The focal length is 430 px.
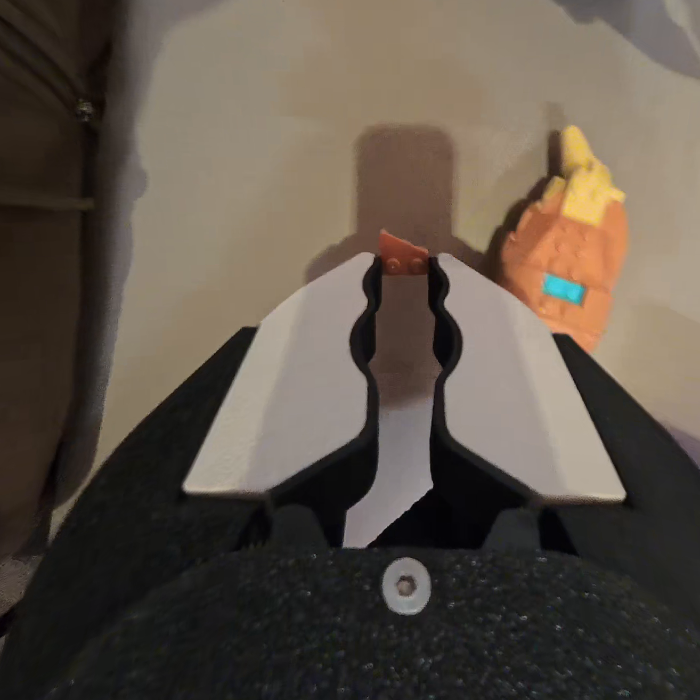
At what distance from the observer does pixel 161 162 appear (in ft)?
0.735

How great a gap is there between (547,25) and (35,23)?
21.5 centimetres

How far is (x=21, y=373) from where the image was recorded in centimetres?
21.3

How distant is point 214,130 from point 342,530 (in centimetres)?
21.4

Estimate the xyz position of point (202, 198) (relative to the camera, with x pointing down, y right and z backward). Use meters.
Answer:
(-0.081, -0.074, -0.224)

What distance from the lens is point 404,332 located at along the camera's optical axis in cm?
21.6

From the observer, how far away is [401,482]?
0.759ft

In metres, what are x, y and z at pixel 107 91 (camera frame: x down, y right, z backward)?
(-0.136, -0.124, -0.223)

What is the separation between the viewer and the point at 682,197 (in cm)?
17.6

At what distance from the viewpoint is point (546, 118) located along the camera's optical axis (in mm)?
182

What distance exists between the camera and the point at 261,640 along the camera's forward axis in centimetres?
5.2

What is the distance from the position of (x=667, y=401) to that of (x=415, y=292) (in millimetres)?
134

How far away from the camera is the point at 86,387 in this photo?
256 mm

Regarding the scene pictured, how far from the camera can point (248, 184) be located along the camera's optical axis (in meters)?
0.217

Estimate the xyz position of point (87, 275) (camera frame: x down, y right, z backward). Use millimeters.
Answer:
(-43, -136, -244)

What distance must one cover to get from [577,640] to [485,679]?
1.1 cm
